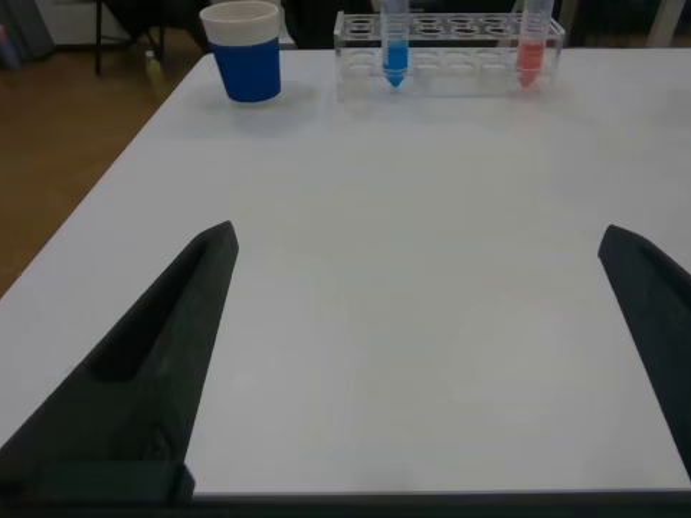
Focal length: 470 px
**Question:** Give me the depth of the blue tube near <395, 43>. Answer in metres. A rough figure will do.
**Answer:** 0.48

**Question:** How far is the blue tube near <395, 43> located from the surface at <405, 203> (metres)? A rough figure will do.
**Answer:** 0.21

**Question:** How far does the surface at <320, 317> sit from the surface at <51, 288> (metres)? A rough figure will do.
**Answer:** 0.18

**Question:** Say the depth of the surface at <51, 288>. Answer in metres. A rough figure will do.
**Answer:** 0.32

